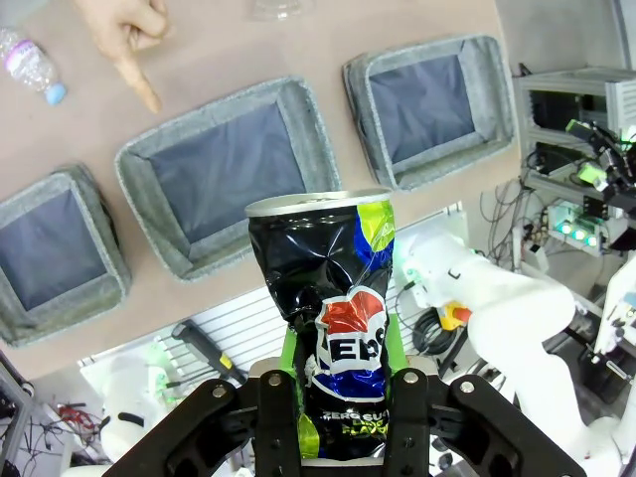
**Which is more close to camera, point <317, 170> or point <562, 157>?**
point <317, 170>

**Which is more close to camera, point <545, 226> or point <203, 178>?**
point <203, 178>

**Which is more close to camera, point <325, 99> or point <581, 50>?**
point <325, 99>

